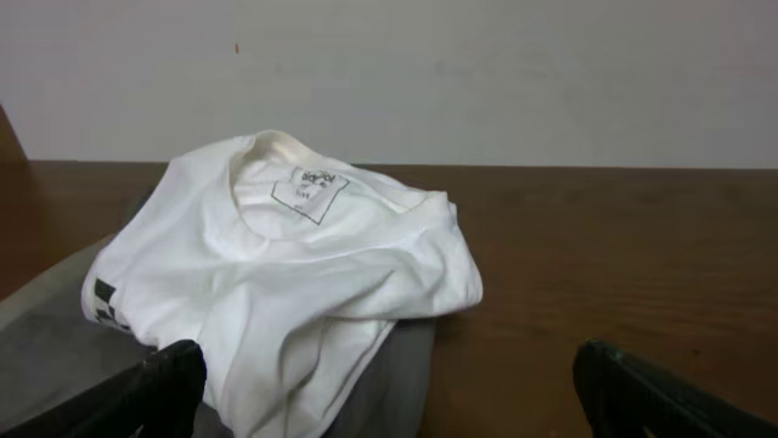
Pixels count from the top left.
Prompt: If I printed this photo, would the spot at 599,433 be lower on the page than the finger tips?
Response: Yes.

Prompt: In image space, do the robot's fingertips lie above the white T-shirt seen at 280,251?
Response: No.

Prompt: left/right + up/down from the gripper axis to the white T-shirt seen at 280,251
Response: Left by 0.070 m, then down by 0.056 m.

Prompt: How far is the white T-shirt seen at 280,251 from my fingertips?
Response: Roughly 0.169 m.

